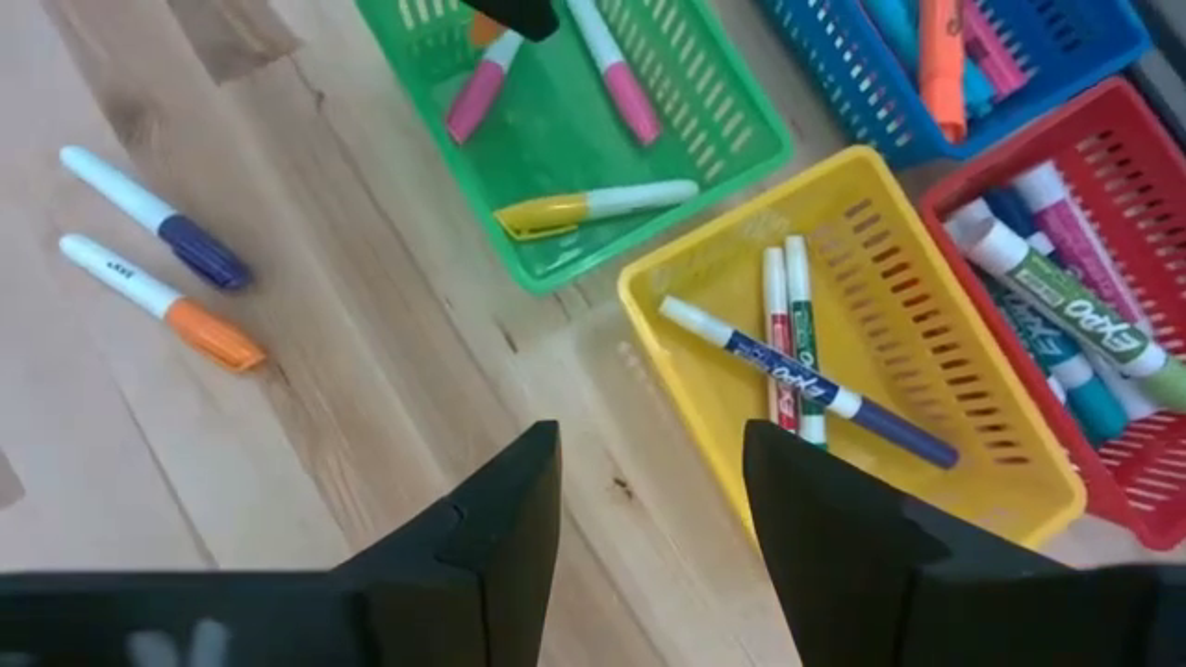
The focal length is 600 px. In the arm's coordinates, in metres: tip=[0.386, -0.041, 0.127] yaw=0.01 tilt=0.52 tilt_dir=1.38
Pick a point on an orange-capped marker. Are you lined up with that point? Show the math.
Orange-capped marker: at (215, 336)
Spot straight below the gripper: (581, 433)
Gap right in the picture ≈ -0.141 m
Gap up in the picture ≈ 0.035 m
Picture right, in the arm's axes = (cos(yaw), sin(yaw)) = (cos(0.01), sin(0.01)) = (1.000, 0.010)
Picture up, in the arm's axes = (-sin(yaw), cos(yaw)) = (-0.010, 1.000)
Move = gap right × picture right + gap up × picture up = -0.141 × (1.000, 0.010) + 0.035 × (-0.010, 1.000) = (-0.141, 0.034) m
Goal = tip + move = (0.386, -0.041) + (-0.141, 0.034) = (0.245, -0.007) m
Length of the move = √((-0.141)² + 0.034²) = 0.145 m
Lined up (within 0.02 m)? 0.145 ≥ 0.02, so no
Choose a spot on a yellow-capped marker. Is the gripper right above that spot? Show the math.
Yellow-capped marker: at (545, 215)
Spot straight below the gripper: (581, 433)
Gap right in the picture ≈ -0.017 m
Gap up in the picture ≈ 0.086 m
Picture right, in the arm's axes = (cos(yaw), sin(yaw)) = (cos(0.01), sin(0.01)) = (1.000, 0.010)
Picture up, in the arm's axes = (-sin(yaw), cos(yaw)) = (-0.010, 1.000)
Move = gap right × picture right + gap up × picture up = -0.017 × (1.000, 0.010) + 0.086 × (-0.010, 1.000) = (-0.018, 0.086) m
Goal = tip + move = (0.386, -0.041) + (-0.018, 0.086) = (0.368, 0.045) m
Length of the move = √((-0.018)² + 0.086²) = 0.088 m
Lined up (within 0.02 m)? 0.088 ≥ 0.02, so no
